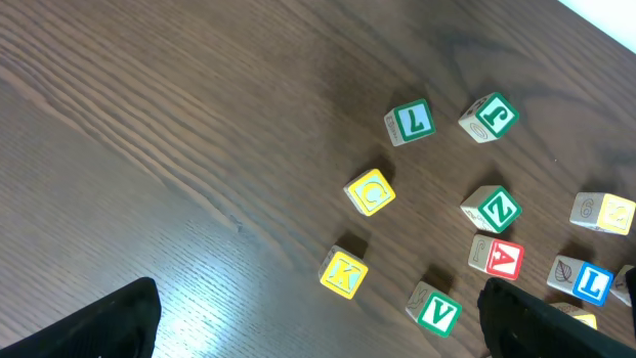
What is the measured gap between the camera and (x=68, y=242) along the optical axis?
0.29m

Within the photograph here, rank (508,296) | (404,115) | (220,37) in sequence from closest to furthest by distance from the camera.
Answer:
(508,296), (404,115), (220,37)

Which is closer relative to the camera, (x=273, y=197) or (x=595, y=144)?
(x=273, y=197)

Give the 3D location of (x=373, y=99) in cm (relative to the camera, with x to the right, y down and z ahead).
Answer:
(5.1, -7.4, 30.9)

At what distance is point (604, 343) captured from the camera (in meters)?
0.06

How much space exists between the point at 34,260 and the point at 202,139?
17.7cm

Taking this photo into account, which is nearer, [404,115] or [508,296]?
[508,296]

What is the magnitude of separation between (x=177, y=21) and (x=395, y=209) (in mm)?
262

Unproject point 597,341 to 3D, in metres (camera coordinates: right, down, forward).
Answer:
(0.052, 0.030, 0.061)

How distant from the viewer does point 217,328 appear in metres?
0.29

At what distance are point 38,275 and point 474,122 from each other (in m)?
0.40

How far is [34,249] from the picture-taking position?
283 mm

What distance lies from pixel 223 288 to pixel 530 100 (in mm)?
337

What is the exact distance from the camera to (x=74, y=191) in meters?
0.29

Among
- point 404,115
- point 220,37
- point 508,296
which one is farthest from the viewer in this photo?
point 220,37

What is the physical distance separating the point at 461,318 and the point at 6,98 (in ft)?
1.48

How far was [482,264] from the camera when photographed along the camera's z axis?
0.28 m

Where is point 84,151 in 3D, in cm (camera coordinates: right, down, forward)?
(-20.6, -2.4, 29.0)

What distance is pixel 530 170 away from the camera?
316 mm

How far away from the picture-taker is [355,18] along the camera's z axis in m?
0.31

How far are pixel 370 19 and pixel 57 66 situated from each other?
0.935ft

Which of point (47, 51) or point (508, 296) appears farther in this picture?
point (47, 51)

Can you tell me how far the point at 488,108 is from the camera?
285 millimetres
